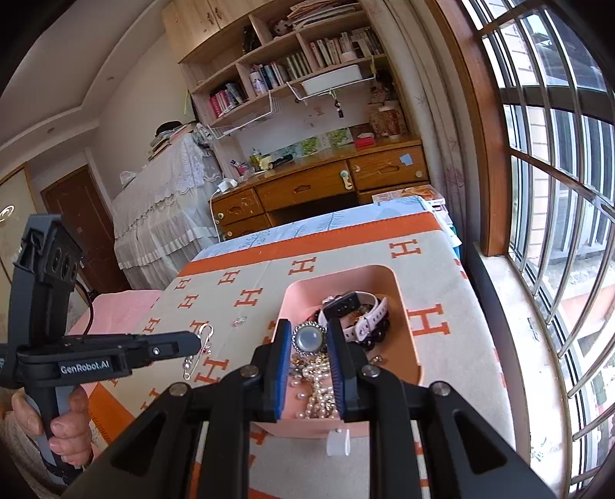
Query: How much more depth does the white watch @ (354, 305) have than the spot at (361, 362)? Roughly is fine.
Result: 17cm
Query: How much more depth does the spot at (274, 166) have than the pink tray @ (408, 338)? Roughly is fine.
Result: 124cm
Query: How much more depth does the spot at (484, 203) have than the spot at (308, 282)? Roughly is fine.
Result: 35cm
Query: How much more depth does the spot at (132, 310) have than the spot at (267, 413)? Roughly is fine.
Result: 79cm
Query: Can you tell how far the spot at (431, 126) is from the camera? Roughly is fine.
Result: 73cm
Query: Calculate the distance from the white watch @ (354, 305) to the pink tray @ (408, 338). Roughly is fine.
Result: 9cm
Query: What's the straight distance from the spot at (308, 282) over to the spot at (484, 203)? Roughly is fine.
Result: 75cm
